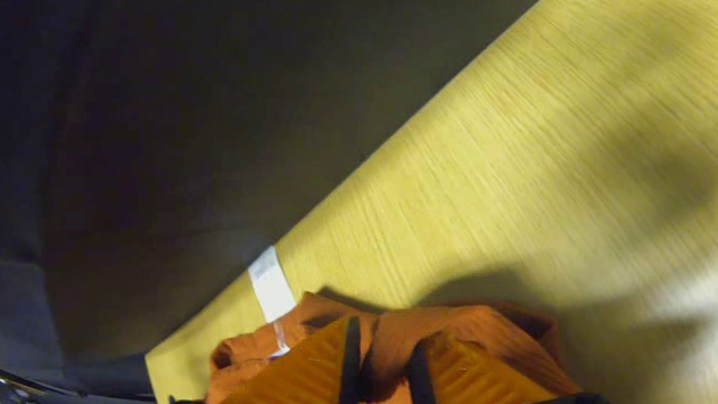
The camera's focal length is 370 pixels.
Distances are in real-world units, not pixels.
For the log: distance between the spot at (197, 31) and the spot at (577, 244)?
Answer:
189 mm
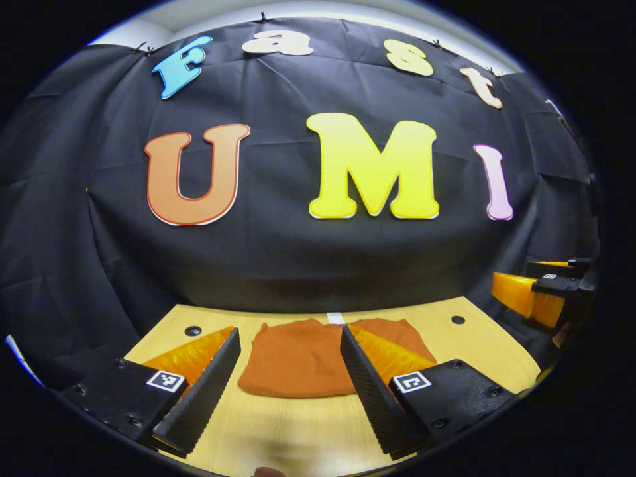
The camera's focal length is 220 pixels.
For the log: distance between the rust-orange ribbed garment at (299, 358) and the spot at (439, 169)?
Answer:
685 mm
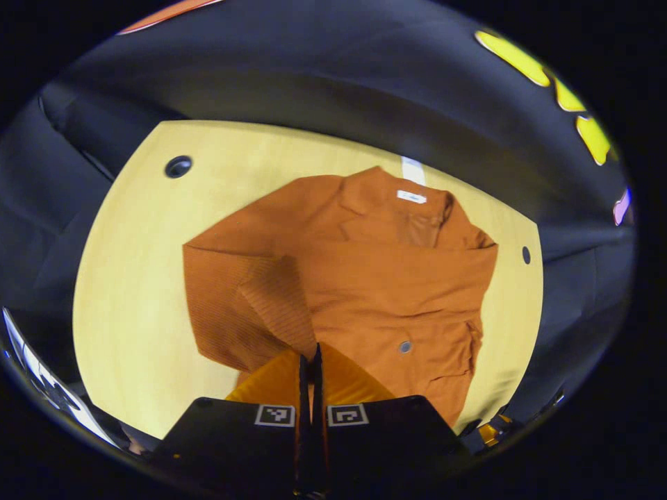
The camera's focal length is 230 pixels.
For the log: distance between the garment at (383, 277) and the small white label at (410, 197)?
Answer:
172 mm
